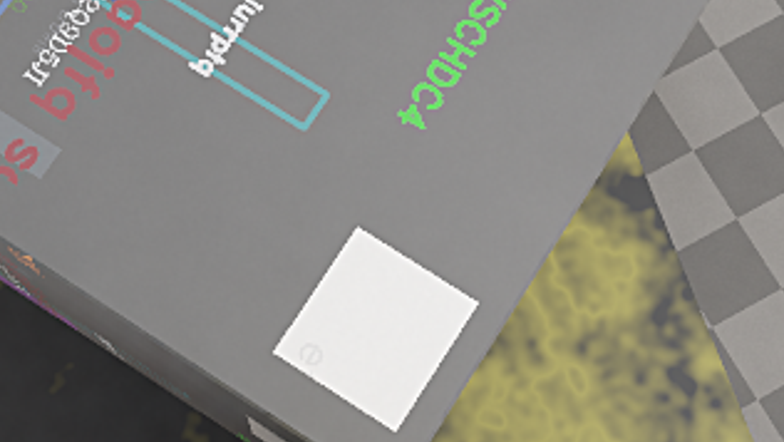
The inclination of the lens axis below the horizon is 73°.
